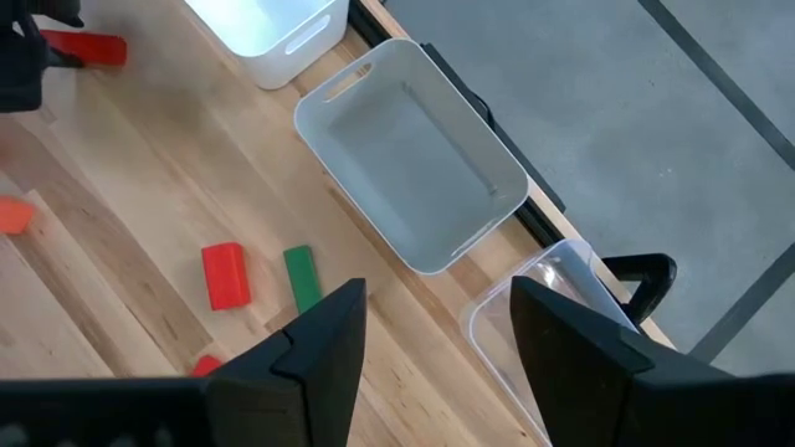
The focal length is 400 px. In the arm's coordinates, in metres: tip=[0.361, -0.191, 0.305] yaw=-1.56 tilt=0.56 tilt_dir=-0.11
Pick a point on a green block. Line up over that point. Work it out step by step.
Green block: at (304, 283)
Going straight down, the gripper lands at: (394, 300)
Error right in the image ≈ -0.089 m
Error up in the image ≈ 0.016 m
Image right, in the arm's axes = (cos(yaw), sin(yaw)) = (cos(-1.56), sin(-1.56)) = (0.011, -1.000)
Image up, in the arm's axes = (-sin(yaw), cos(yaw)) = (1.000, 0.011)
Move = error right · image right + error up · image up = -0.089 · (0.011, -1.000) + 0.016 · (1.000, 0.011) = (0.015, 0.089) m
Goal = tip + move = (0.361, -0.191) + (0.015, 0.089) = (0.376, -0.102) m
Length of the move = √(0.015² + 0.089²) = 0.090 m
Lined up to begin with (within 0.02 m)? 0.090 ≥ 0.02, so no
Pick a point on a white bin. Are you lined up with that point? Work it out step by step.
White bin: at (429, 174)
Going straight down, the gripper lands at: (394, 300)
Error right in the image ≈ 0.036 m
Error up in the image ≈ 0.135 m
Image right, in the arm's axes = (cos(yaw), sin(yaw)) = (cos(-1.56), sin(-1.56)) = (0.011, -1.000)
Image up, in the arm's axes = (-sin(yaw), cos(yaw)) = (1.000, 0.011)
Move = error right · image right + error up · image up = 0.036 · (0.011, -1.000) + 0.135 · (1.000, 0.011) = (0.135, -0.035) m
Goal = tip + move = (0.361, -0.191) + (0.135, -0.035) = (0.496, -0.226) m
Length of the move = √(0.135² + (-0.035)²) = 0.139 m
Lined up (within 0.02 m)? 0.139 ≥ 0.02, so no
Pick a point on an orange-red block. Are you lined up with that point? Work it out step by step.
Orange-red block: at (221, 256)
Going straight down, the gripper lands at: (394, 300)
Error right in the image ≈ -0.165 m
Error up in the image ≈ 0.040 m
Image right, in the arm's axes = (cos(yaw), sin(yaw)) = (cos(-1.56), sin(-1.56)) = (0.011, -1.000)
Image up, in the arm's axes = (-sin(yaw), cos(yaw)) = (1.000, 0.011)
Move = error right · image right + error up · image up = -0.165 · (0.011, -1.000) + 0.040 · (1.000, 0.011) = (0.038, 0.165) m
Goal = tip + move = (0.361, -0.191) + (0.038, 0.165) = (0.399, -0.026) m
Length of the move = √(0.038² + 0.165²) = 0.169 m
Lined up (within 0.02 m)? 0.169 ≥ 0.02, so no
